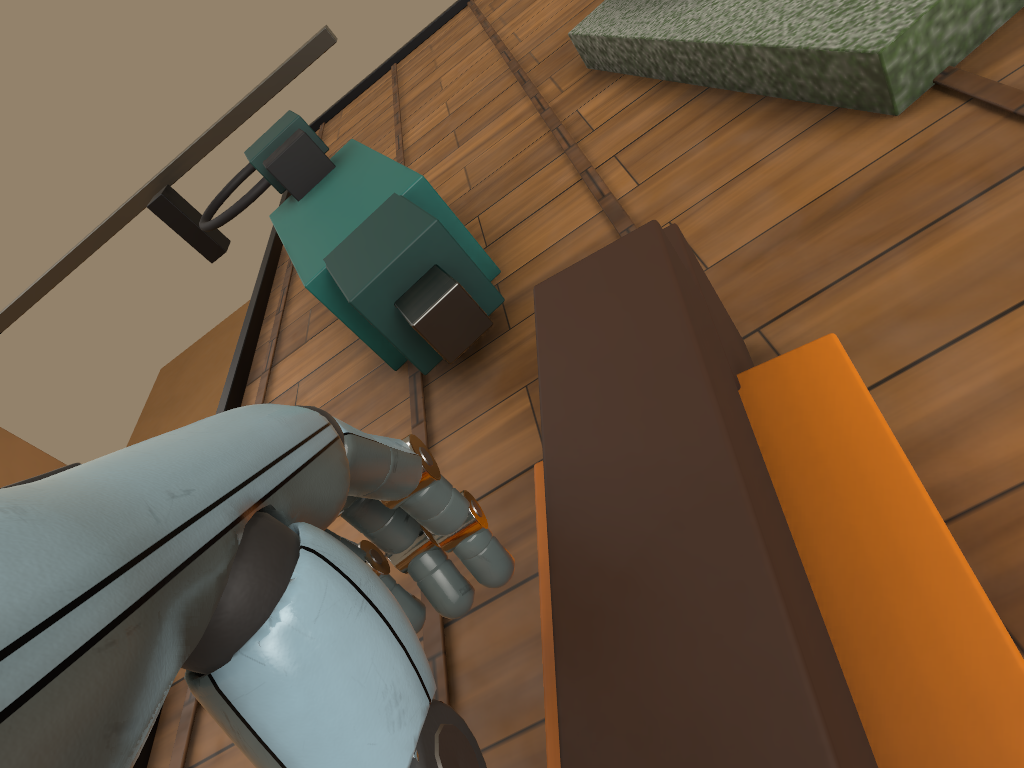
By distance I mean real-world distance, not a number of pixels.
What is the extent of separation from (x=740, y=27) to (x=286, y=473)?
1.937ft

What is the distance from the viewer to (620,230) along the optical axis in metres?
0.560

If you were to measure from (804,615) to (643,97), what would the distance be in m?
0.651

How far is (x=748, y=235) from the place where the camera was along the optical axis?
0.470 meters

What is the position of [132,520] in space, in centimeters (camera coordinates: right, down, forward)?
(-4.4, 1.6, 7.9)

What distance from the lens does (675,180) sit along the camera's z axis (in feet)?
1.866

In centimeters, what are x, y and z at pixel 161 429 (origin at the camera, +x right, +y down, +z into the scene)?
(-166.9, 21.7, 320.9)

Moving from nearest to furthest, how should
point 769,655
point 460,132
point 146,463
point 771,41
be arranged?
1. point 146,463
2. point 769,655
3. point 771,41
4. point 460,132

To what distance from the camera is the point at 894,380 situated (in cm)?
33.6

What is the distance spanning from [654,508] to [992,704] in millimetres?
92

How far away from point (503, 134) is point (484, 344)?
416 millimetres

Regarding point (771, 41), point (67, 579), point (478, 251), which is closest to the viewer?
point (67, 579)

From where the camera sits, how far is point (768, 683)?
0.459 feet

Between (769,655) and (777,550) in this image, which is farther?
(777,550)

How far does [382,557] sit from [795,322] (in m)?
0.281

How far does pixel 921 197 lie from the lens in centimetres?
40.0

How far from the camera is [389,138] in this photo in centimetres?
120.5

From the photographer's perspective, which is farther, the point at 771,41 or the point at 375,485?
the point at 771,41

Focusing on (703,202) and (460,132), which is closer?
(703,202)

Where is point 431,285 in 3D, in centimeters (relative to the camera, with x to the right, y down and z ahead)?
(-5.8, -7.1, 48.9)

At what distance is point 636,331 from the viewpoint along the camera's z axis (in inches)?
9.25

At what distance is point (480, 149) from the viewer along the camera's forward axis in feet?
2.934

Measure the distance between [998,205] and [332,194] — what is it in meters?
0.578
